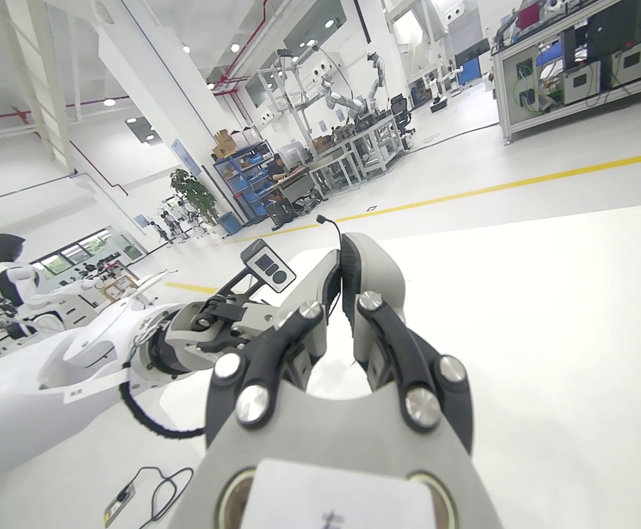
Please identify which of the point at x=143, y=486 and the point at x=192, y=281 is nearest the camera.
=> The point at x=143, y=486.
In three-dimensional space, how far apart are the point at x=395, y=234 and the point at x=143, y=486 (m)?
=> About 2.3m.
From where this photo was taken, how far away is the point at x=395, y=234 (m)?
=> About 2.1m.
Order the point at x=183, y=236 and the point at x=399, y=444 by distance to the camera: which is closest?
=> The point at x=399, y=444.
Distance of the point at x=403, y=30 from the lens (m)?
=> About 5.2m.
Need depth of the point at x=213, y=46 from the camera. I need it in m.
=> About 5.2m.
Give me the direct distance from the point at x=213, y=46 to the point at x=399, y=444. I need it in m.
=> About 7.5m.
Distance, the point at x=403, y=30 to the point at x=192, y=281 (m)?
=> About 6.9m.
